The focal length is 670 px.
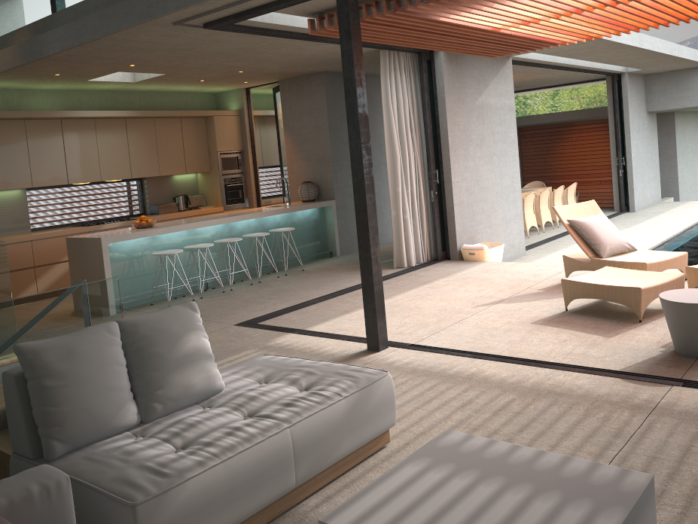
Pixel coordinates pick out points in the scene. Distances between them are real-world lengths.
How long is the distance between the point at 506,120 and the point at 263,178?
16.6 ft

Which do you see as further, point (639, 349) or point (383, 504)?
point (639, 349)

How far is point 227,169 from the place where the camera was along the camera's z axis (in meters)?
11.5

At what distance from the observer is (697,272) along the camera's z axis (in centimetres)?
609

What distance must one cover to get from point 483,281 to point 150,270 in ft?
13.2

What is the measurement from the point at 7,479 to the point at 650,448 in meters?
2.83

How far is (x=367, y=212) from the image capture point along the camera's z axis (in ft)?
16.9

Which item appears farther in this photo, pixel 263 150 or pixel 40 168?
pixel 263 150

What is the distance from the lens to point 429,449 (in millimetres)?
2982

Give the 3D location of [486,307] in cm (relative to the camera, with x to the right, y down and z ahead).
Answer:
(133, 44, 654)

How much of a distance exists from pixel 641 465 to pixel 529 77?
1241 cm

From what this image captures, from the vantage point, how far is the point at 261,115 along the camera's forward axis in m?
12.2

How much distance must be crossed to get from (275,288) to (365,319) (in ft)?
10.5

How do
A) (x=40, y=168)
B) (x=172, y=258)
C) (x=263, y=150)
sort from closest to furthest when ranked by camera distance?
(x=172, y=258)
(x=40, y=168)
(x=263, y=150)

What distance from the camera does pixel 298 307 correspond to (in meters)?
7.18

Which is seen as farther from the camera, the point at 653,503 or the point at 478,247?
the point at 478,247

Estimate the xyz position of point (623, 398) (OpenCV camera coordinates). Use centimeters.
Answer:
(160, 79, 399)

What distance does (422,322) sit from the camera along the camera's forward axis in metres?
6.19

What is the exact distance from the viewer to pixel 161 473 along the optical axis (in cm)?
261

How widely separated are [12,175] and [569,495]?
28.1ft

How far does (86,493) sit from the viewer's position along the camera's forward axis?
259 centimetres

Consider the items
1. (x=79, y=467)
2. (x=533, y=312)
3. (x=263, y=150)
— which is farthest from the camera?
(x=263, y=150)

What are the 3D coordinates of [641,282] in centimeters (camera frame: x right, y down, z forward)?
(251, 17, 578)
